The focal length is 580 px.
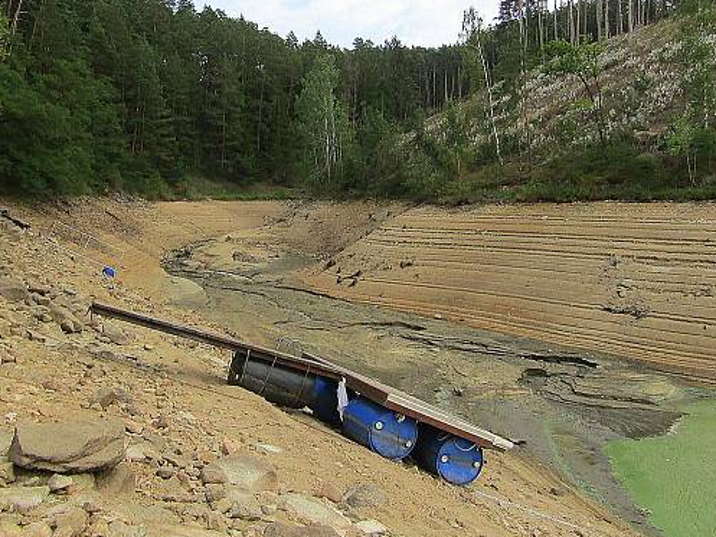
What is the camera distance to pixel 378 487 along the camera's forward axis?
560 centimetres

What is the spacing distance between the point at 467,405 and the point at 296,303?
11039 millimetres

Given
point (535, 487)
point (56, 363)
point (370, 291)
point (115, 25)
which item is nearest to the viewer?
point (56, 363)

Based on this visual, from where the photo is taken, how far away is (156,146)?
169 ft

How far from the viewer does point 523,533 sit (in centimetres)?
637

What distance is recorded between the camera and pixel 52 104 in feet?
90.0

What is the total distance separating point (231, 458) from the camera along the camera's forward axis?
4.83m

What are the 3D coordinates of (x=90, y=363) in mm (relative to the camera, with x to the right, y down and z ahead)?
(-3085, 1090, 6469)

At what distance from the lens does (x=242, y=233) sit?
4058 cm

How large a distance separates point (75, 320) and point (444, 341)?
1155 centimetres

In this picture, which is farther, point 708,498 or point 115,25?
point 115,25

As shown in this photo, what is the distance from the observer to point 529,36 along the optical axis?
197ft

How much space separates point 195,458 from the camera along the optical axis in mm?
4604

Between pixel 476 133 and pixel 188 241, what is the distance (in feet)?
70.3

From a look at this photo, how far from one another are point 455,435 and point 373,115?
152ft

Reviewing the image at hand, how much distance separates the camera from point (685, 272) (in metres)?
18.3

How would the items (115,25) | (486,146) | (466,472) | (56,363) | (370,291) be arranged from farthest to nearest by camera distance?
(115,25) > (486,146) > (370,291) > (466,472) > (56,363)

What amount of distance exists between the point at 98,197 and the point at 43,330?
32.4 metres

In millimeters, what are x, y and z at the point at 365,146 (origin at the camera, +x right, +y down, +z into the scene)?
(441, -9843, 47032)

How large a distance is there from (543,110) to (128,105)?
35.5 metres

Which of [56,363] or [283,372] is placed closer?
[56,363]

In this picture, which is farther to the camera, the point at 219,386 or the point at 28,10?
the point at 28,10

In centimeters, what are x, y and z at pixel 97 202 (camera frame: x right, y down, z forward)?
(-1600, -406, 3445)
